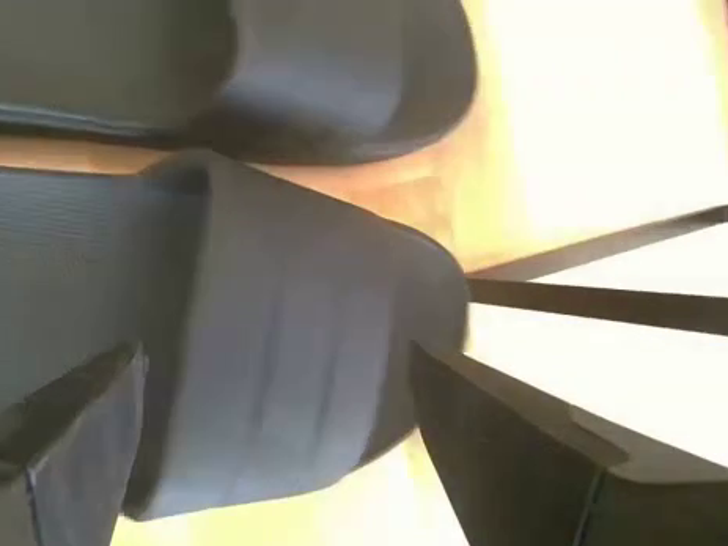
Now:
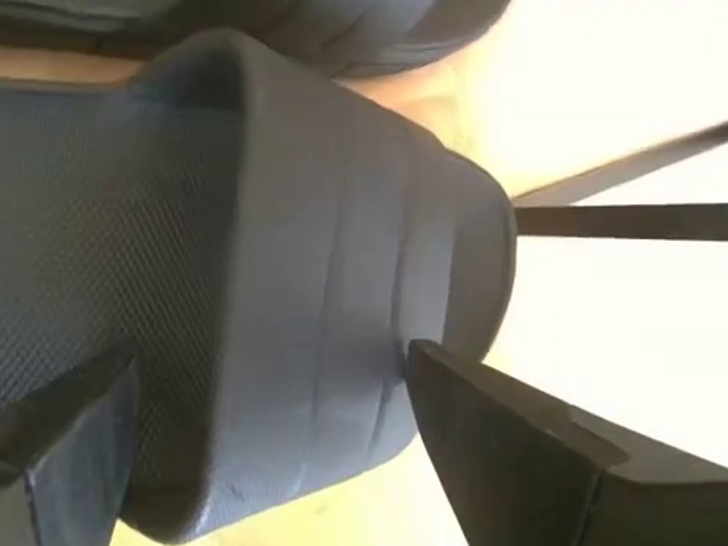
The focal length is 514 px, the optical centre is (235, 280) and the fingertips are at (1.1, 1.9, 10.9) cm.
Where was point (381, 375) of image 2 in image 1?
[319, 404]
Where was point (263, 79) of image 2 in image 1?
[223, 189]
